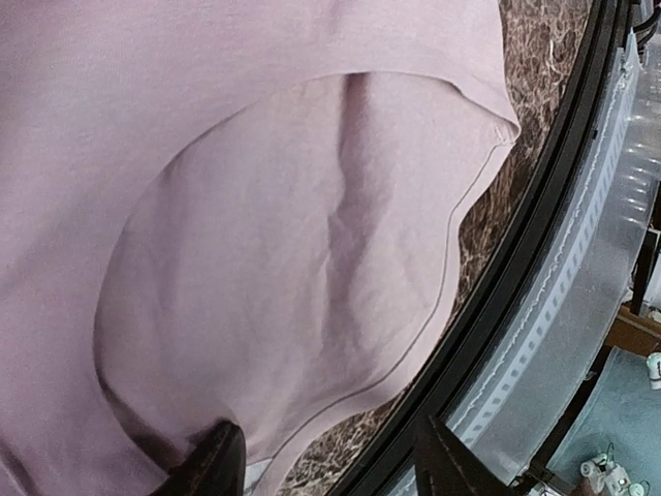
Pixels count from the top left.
### Tell me how far into the scene point (258, 126) sits, measured from the camera.
2.8 inches

### What's the range from the camera to point (325, 467)?
5.0 inches

### Which lies at the greater depth: point (573, 365) or point (492, 164)?
point (573, 365)

